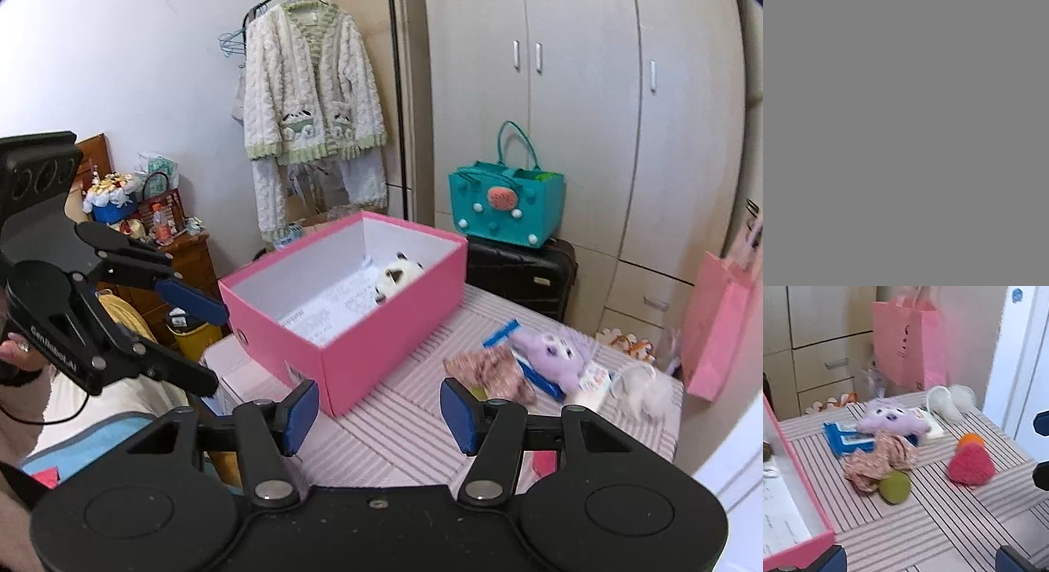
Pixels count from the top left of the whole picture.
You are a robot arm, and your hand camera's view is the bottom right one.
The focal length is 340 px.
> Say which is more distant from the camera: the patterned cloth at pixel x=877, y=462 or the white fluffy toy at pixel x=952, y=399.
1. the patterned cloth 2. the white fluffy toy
2.
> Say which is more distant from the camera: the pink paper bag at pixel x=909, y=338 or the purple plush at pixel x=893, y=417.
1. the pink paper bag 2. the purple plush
1.
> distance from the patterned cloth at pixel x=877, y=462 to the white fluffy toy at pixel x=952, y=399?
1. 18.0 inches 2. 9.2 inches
2.
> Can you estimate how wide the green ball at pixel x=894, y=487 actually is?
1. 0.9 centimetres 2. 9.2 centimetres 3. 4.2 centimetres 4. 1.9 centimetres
3.
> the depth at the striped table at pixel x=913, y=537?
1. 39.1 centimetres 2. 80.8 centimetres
1.
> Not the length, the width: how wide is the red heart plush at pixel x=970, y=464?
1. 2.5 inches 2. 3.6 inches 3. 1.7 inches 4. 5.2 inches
1.
